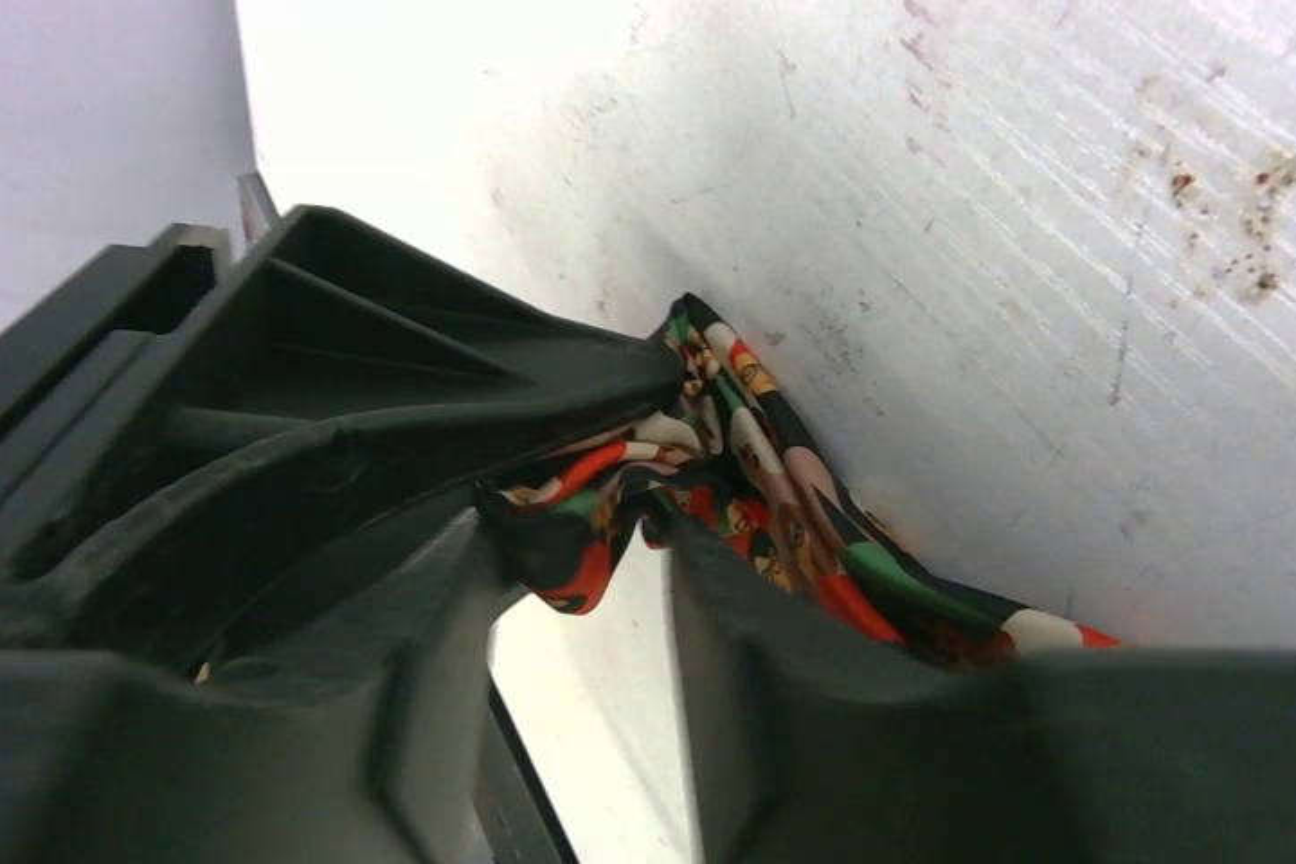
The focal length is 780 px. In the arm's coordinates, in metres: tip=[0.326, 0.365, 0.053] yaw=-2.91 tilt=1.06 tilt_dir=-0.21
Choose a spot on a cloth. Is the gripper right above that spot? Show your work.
Cloth: pixel (717, 459)
Spot straight below the gripper: (596, 521)
Offset right in the picture ~ 0.003 m
Offset up in the picture ~ 0.008 m
Picture right, in the arm's axes = (cos(yaw), sin(yaw)) = (cos(-2.91), sin(-2.91)) = (-0.973, -0.230)
Picture up, in the arm's axes = (-sin(yaw), cos(yaw)) = (0.230, -0.973)
Move = offset right * picture right + offset up * picture up = 0.003 * (-0.973, -0.230) + 0.008 * (0.230, -0.973) = (-0.001, -0.008) m
Target = tip + move = (0.326, 0.365) + (-0.001, -0.008) = (0.325, 0.357) m
Distance to move = sqrt((-0.001)**2 + (-0.008)**2) = 0.008 m
Lined up (within 0.02 m)? 0.008 < 0.02, so yes
